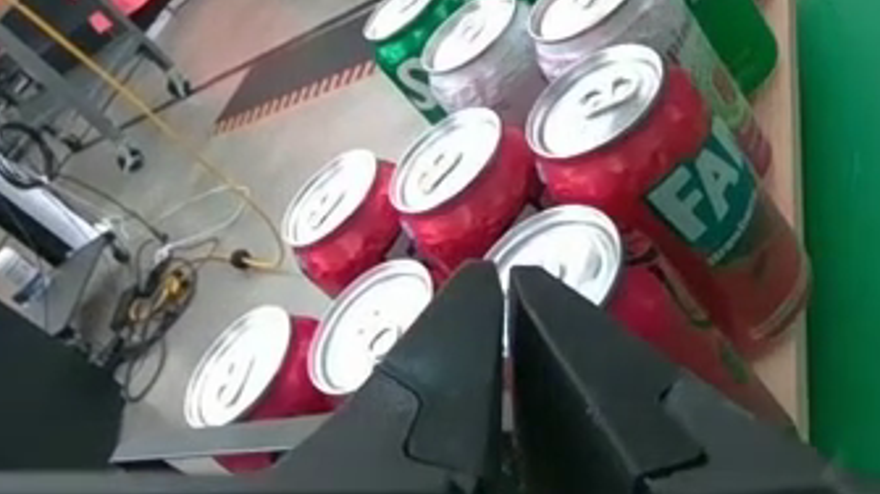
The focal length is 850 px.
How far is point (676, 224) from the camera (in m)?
0.30
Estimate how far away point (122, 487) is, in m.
0.04
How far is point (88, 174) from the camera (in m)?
4.22
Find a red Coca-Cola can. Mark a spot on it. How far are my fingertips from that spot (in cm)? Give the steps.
Where the fingertips would meet: pixel (503, 297), depth ≈ 11.0 cm
Red Coca-Cola can: pixel (340, 216), depth ≈ 36.4 cm
Ahead = object depth − fingertip depth = 36.4 − 11.0 = 25.4 cm
Right of the fingertips ≈ -4.6 cm
Down from the fingertips ≈ 1.0 cm
Total distance = √(ahead² + right² + down²) = √(25.4² + (-4.6)² + 1.0²) = 25.8 cm
